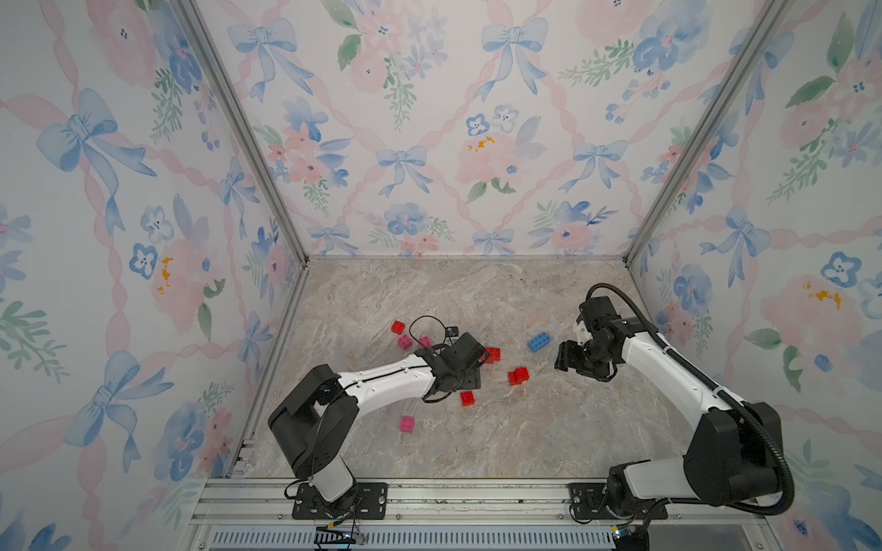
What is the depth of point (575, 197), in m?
1.074
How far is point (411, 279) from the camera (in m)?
1.174
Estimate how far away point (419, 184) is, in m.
1.043
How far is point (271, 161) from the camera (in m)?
0.977
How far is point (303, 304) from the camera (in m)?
1.105
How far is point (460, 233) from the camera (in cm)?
118.8
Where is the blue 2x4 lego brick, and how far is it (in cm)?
(539, 342), 99.3 cm
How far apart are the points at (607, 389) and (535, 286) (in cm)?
38.9
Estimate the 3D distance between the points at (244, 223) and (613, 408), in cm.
109.6
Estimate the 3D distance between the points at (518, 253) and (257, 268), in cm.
86.3
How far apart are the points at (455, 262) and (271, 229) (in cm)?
60.8
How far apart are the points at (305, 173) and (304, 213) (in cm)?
15.2
